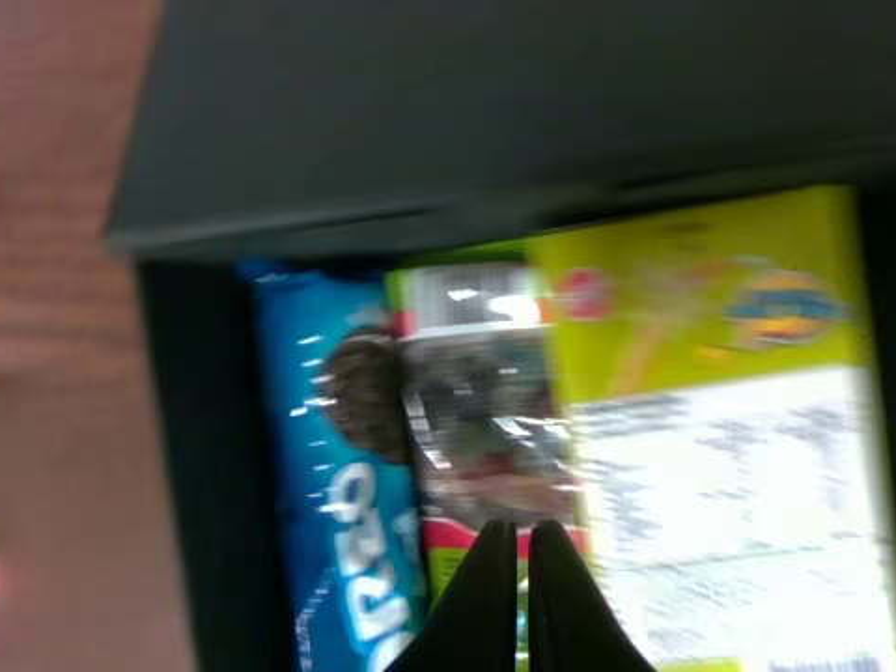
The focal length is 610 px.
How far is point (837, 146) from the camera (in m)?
0.126
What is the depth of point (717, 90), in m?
0.134
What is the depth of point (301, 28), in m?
0.163
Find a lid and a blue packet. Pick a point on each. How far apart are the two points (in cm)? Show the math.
Lid: pixel (340, 112), depth: about 14.9 cm
Blue packet: pixel (329, 355), depth: about 17.9 cm
Offset across the image: about 6.2 cm
Depth offset = 17.9 - 14.9 = 3.0 cm
Distance = sqrt(offset across the image^2 + depth offset^2) = sqrt(6.2^2 + 3.0^2) = 6.9 cm
